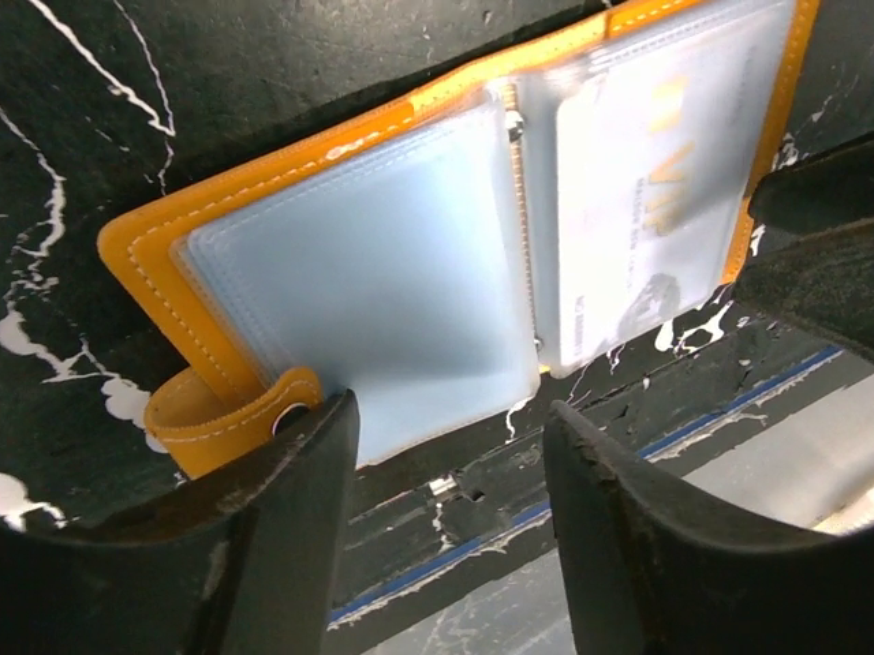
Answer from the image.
The card holder located at column 378, row 265 is placed, relative to the white credit card, to the left in this shot.
The answer for where the card holder located at column 378, row 265 is vertically in the image relative to the white credit card is down.
